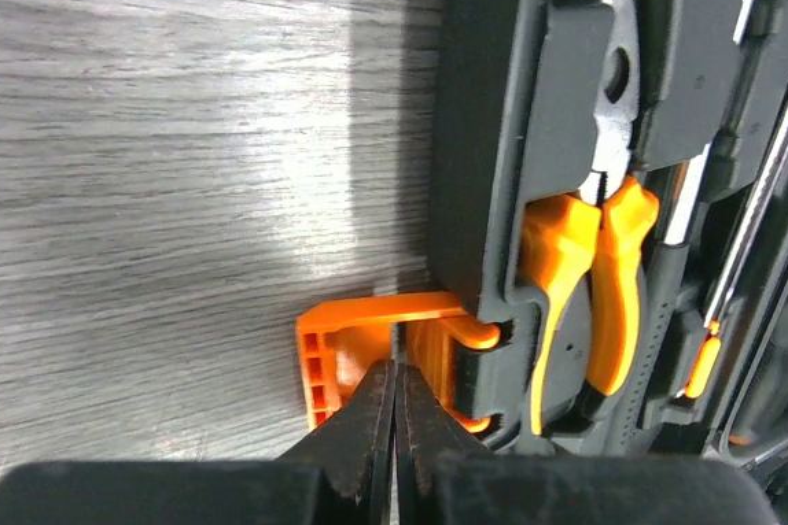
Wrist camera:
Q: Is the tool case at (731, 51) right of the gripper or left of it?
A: Right.
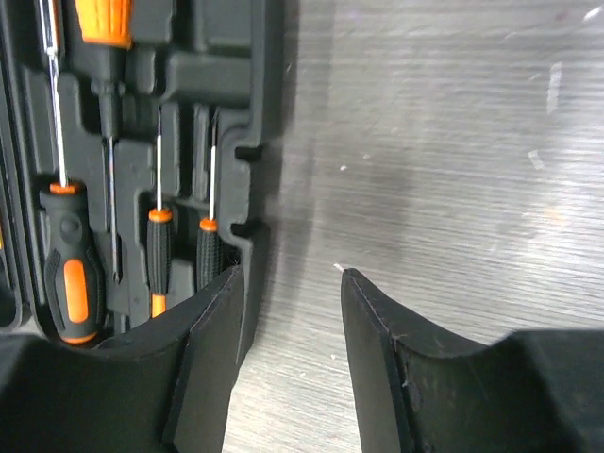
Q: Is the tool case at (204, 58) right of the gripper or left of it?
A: Left.
